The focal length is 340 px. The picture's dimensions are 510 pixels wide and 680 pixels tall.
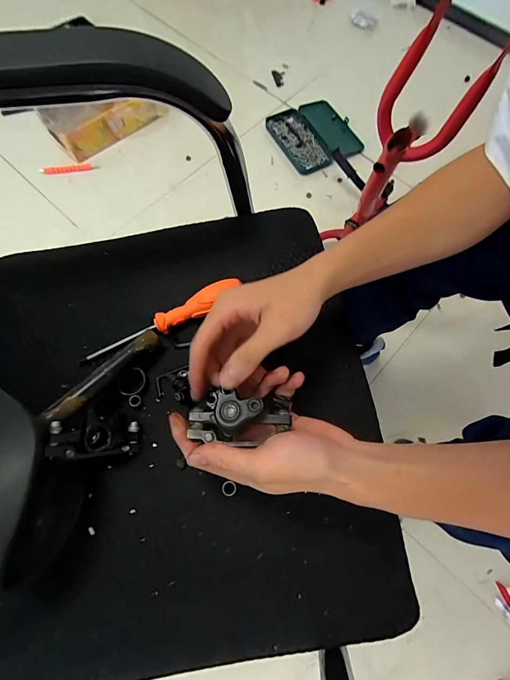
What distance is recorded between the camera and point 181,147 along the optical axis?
3.450ft

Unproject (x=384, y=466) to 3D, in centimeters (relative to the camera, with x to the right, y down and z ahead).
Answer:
(9.7, 9.5, 25.6)

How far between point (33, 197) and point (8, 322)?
88.3 cm

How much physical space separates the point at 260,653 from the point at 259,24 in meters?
1.981

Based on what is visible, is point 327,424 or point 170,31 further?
point 170,31

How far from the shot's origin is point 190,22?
4.260 ft

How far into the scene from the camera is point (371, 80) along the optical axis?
1.270 metres

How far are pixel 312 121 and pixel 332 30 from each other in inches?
20.94

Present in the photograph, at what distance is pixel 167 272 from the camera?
0.421m

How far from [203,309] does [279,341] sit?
147 millimetres

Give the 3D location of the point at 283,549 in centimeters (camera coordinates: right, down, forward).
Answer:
(2.7, 19.5, 31.9)

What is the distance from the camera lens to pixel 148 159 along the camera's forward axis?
104.4 cm

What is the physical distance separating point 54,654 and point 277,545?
0.214 meters

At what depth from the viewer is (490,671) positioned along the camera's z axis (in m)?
0.659

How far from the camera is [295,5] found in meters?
1.446

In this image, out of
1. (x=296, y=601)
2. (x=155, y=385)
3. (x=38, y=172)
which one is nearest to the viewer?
(x=296, y=601)

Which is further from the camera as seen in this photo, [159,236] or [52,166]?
[52,166]

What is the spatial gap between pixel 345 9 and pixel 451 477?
1.766m

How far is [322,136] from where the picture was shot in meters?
1.099

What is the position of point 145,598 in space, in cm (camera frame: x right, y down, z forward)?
(-9.8, 23.2, 30.7)

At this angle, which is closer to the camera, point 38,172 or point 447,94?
point 38,172

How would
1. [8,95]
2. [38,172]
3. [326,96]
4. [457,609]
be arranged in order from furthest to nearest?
[326,96] → [38,172] → [457,609] → [8,95]

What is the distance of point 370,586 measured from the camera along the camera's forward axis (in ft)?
1.033
